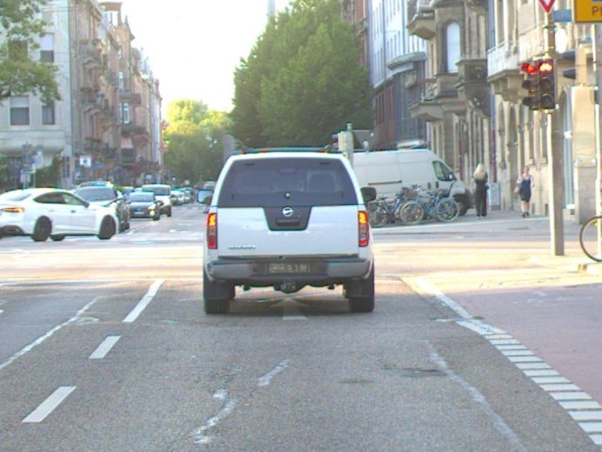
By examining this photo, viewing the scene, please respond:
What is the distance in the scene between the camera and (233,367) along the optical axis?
20.6 metres

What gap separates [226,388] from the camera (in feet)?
61.8

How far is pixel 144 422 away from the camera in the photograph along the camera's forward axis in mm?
16320

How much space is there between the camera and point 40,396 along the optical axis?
18.4 m

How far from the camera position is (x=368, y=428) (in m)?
15.6

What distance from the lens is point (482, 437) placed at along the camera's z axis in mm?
14990

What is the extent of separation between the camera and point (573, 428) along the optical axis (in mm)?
15402

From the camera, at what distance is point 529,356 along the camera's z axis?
21125mm
